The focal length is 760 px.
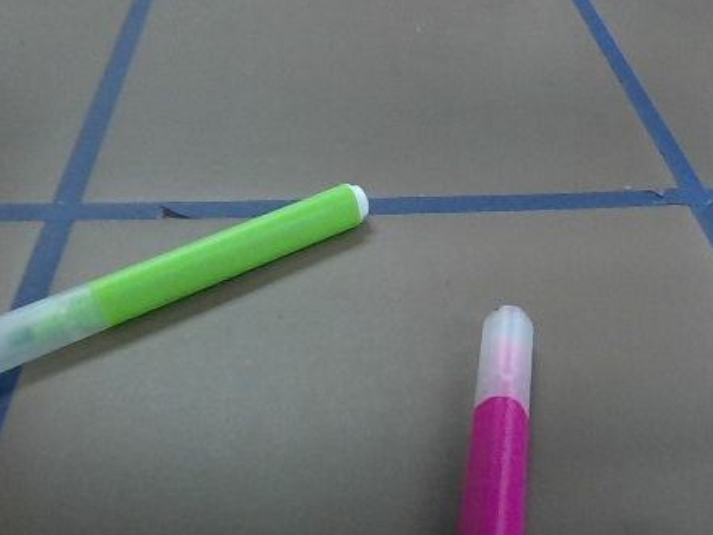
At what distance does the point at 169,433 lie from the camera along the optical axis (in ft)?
0.70

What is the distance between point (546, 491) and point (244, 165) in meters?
0.18

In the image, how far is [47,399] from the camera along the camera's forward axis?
0.22m

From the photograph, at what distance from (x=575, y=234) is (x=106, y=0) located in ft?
0.95

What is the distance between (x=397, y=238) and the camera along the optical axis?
27.4 centimetres

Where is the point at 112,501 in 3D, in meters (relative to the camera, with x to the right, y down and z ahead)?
(-0.063, 0.060, 0.197)

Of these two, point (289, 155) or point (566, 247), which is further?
point (289, 155)

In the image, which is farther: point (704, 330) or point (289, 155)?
point (289, 155)

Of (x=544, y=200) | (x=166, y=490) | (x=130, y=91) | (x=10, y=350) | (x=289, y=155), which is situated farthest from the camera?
(x=130, y=91)

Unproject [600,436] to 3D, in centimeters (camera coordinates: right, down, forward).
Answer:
(6.9, 4.8, 20.8)

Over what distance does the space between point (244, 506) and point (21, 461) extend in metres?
0.06

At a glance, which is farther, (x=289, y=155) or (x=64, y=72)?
(x=64, y=72)

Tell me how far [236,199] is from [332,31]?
0.473 ft

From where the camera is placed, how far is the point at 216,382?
0.23 meters

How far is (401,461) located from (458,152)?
153mm

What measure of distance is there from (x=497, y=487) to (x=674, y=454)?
57mm

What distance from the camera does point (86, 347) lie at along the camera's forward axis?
0.777ft

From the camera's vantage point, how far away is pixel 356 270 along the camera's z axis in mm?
261

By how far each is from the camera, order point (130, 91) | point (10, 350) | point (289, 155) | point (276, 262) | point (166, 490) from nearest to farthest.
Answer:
point (166, 490) → point (10, 350) → point (276, 262) → point (289, 155) → point (130, 91)

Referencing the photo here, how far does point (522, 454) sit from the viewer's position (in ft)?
0.64

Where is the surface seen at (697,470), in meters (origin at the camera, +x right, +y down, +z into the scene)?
(0.094, 0.056, 0.199)

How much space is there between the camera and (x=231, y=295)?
253 millimetres

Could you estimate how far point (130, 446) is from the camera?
0.21 meters
